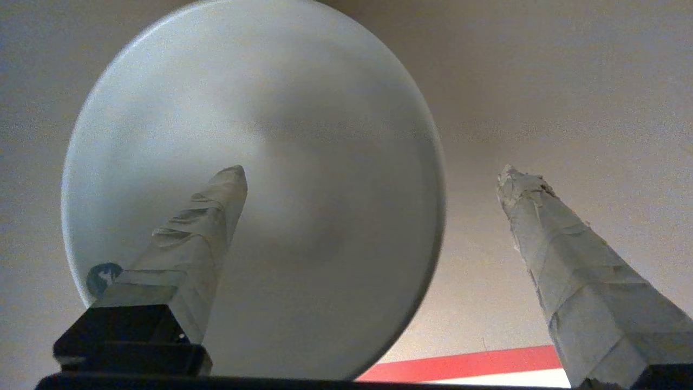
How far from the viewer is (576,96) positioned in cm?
13.4

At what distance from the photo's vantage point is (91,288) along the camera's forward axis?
105 millimetres

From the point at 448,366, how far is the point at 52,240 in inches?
8.27

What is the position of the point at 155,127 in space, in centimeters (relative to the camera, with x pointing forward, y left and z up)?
(12.1, 6.7, 2.5)

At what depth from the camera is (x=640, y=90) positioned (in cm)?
12.9

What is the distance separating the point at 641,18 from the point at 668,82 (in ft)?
0.086

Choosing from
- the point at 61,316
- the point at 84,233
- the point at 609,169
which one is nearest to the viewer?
the point at 84,233

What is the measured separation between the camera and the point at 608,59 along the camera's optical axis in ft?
0.430

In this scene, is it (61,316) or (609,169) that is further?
(61,316)

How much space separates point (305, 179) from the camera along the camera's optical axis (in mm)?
145

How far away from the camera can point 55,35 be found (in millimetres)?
189

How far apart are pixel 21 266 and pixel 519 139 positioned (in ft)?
0.853

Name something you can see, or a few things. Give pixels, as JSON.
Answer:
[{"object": "white bowl", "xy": [302, 135]}]

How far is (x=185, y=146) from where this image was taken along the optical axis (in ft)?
0.431

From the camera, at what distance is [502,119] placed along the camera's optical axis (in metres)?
0.140

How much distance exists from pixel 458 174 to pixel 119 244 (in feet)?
0.418

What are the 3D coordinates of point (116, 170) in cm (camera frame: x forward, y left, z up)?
(11.5, 7.7, 0.9)

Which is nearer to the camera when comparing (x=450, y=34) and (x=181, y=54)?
(x=181, y=54)
